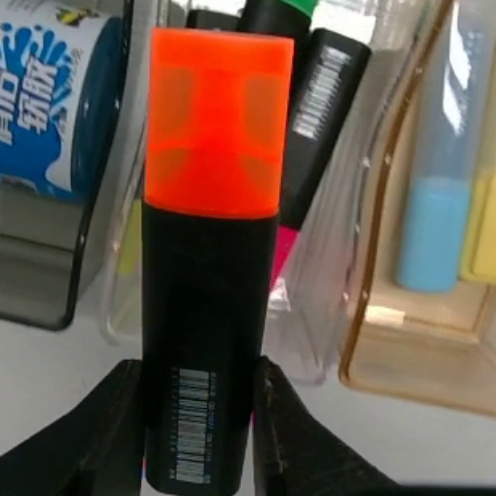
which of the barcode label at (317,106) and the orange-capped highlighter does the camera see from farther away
the barcode label
